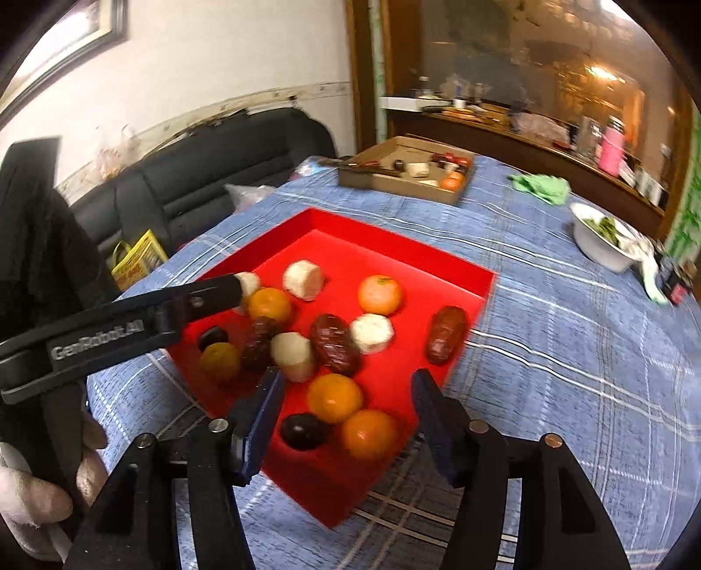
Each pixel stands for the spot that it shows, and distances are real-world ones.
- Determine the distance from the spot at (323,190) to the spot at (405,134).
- Approximately 86.5 centimetres.
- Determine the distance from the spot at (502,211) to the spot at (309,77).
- Approximately 140.1 centimetres.
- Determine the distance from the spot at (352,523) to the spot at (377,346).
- Approximately 12.6 centimetres.
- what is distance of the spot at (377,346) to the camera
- Approximately 19.7 centimetres.
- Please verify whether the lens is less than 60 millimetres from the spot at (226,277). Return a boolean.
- False
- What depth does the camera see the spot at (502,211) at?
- Approximately 36.9 centimetres.
